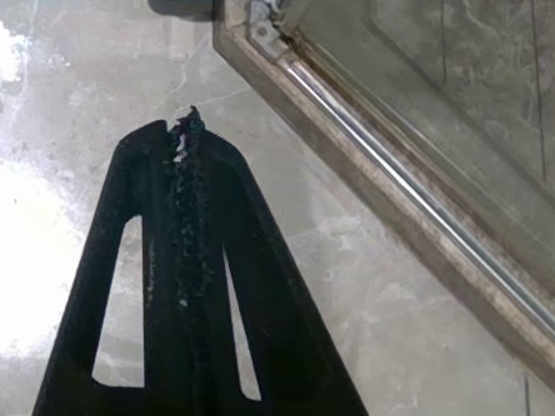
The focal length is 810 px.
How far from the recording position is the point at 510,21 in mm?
474

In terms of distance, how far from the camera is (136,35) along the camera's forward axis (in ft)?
2.308

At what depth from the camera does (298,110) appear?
2.256 ft

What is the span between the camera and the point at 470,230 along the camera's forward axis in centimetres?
65.8

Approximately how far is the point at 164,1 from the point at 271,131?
0.151 meters

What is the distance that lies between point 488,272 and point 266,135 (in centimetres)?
20.3

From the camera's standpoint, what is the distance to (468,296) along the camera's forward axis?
678mm

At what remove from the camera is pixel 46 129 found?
669mm

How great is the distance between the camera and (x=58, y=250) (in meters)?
0.649

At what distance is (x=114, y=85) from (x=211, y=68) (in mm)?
87

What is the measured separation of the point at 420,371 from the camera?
0.677 meters

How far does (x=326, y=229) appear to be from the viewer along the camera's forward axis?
692mm

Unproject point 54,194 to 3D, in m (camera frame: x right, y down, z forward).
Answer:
(-0.185, -0.012, 0.659)

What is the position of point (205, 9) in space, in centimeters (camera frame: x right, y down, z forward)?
(-6.4, -17.7, 71.9)

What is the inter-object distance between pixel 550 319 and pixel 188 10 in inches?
14.89

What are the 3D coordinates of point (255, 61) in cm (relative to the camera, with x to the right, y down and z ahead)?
(-2.0, -12.2, 68.3)
